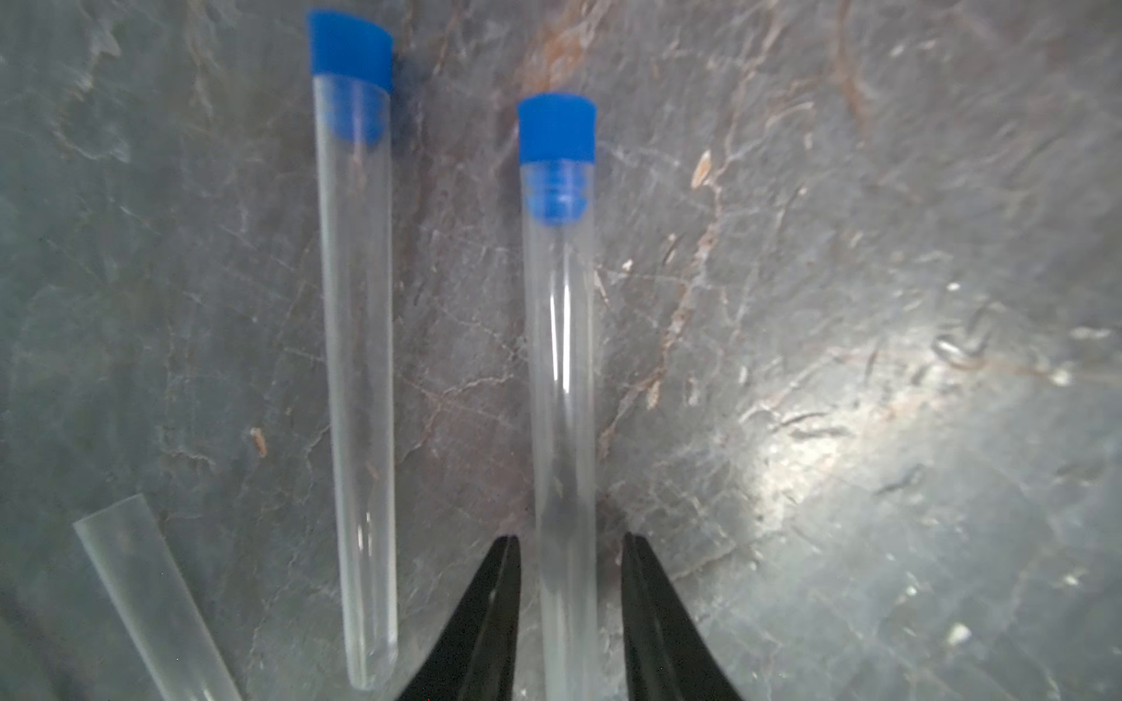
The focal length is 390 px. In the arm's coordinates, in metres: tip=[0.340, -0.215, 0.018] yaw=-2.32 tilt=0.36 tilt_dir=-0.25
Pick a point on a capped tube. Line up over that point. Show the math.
Capped tube: at (561, 375)
Where the gripper would land: (570, 551)
Gap right in the image ≈ -0.002 m
Gap up in the image ≈ 0.043 m
Image right, in the arm's axes = (cos(yaw), sin(yaw)) = (cos(-2.32), sin(-2.32)) = (-0.681, -0.732)
Image up, in the arm's axes = (-sin(yaw), cos(yaw)) = (0.732, -0.681)
Move = gap right × image right + gap up × image up = -0.002 × (-0.681, -0.732) + 0.043 × (0.732, -0.681) = (0.033, -0.028) m
Target = tip + move = (0.340, -0.215) + (0.033, -0.028) = (0.373, -0.243) m
Length of the move = √(0.033² + (-0.028)²) = 0.043 m
Already lined up (within 0.02 m)? 0.043 ≥ 0.02, so no
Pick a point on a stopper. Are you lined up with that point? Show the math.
Stopper: at (555, 132)
Where the gripper would land: (570, 551)
Gap right in the image ≈ -0.002 m
Gap up in the image ≈ 0.091 m
Image right, in the arm's axes = (cos(yaw), sin(yaw)) = (cos(-2.32), sin(-2.32)) = (-0.681, -0.732)
Image up, in the arm's axes = (-sin(yaw), cos(yaw)) = (0.732, -0.681)
Move = gap right × image right + gap up × image up = -0.002 × (-0.681, -0.732) + 0.091 × (0.732, -0.681) = (0.068, -0.061) m
Target = tip + move = (0.340, -0.215) + (0.068, -0.061) = (0.408, -0.276) m
Length of the move = √(0.068² + (-0.061)²) = 0.091 m
Lined up (within 0.02 m)? 0.091 ≥ 0.02, so no
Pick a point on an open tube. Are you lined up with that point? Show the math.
Open tube: at (146, 582)
Where the gripper would land: (570, 551)
Gap right in the image ≈ -0.148 m
Gap up in the image ≈ -0.032 m
Image right, in the arm's axes = (cos(yaw), sin(yaw)) = (cos(-2.32), sin(-2.32)) = (-0.681, -0.732)
Image up, in the arm's axes = (-sin(yaw), cos(yaw)) = (0.732, -0.681)
Move = gap right × image right + gap up × image up = -0.148 × (-0.681, -0.732) + (-0.032) × (0.732, -0.681) = (0.077, 0.130) m
Target = tip + move = (0.340, -0.215) + (0.077, 0.130) = (0.417, -0.085) m
Length of the move = √(0.077² + 0.130²) = 0.151 m
Lined up (within 0.02 m)? 0.151 ≥ 0.02, so no
